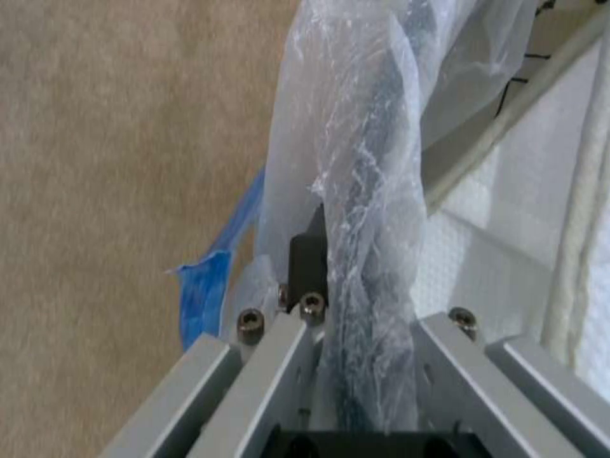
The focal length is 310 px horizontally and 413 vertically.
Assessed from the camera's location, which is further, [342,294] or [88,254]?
[88,254]

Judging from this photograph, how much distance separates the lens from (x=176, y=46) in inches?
19.15

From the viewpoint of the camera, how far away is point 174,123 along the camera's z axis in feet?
1.50

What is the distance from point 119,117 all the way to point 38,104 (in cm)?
10.0

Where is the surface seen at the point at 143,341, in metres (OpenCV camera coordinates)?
(-0.195, 0.101, 0.376)

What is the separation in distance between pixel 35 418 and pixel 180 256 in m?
0.20

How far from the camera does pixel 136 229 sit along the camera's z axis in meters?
0.41

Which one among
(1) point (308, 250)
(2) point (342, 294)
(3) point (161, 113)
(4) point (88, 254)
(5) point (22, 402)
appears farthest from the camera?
(3) point (161, 113)

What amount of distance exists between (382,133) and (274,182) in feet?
0.23

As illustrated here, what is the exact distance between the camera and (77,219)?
15.57 inches

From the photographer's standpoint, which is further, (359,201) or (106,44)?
(106,44)

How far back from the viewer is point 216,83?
1.610ft

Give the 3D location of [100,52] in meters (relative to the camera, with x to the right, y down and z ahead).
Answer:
(-0.299, -0.198, 0.453)

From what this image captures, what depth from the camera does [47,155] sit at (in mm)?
404

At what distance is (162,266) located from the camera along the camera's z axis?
0.41 metres

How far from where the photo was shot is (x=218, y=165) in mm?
461

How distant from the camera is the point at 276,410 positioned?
7.2 cm

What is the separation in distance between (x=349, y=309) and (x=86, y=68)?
0.52 m

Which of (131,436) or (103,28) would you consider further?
(103,28)

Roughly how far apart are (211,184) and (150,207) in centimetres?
8.5

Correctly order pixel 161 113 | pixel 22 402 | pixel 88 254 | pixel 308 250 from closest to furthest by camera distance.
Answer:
pixel 308 250 → pixel 22 402 → pixel 88 254 → pixel 161 113

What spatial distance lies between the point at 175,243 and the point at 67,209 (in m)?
0.14

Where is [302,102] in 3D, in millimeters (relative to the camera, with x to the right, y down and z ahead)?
(-1, -47, 150)
